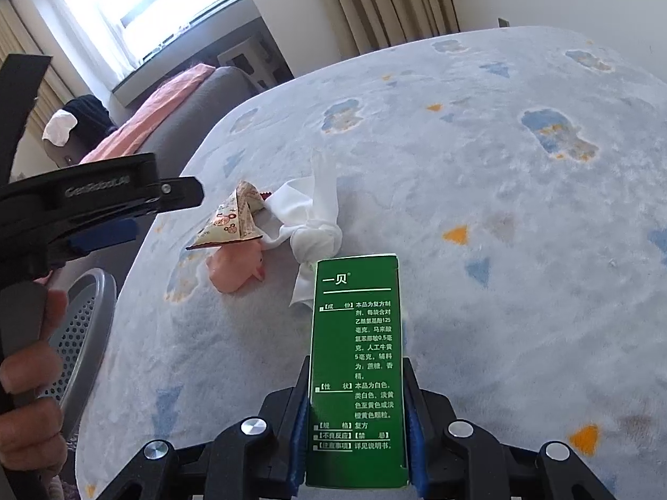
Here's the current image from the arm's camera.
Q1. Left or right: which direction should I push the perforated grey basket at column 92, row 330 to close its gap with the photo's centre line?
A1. Right

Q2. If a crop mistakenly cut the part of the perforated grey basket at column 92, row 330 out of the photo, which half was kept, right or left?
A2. Right

